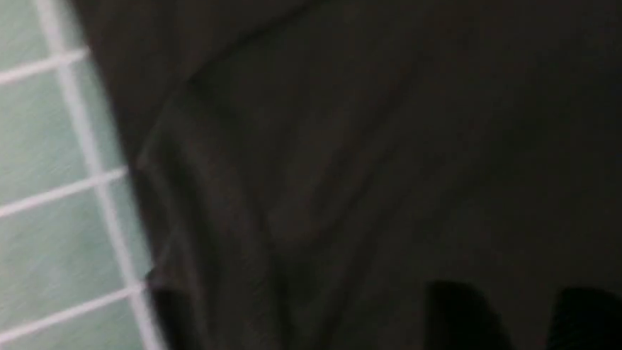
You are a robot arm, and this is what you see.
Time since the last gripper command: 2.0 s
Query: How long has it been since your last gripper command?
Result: 2.0 seconds
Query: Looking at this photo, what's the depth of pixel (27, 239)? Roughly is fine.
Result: 20 cm.
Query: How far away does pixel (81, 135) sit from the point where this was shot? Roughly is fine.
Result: 20 cm.
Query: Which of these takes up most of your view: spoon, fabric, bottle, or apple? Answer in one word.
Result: Fabric
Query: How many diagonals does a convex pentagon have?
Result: Five diagonals
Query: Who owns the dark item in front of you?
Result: I can't tell from the photo who owns it.
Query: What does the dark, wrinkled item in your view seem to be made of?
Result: It seems to be made of soft fabric.
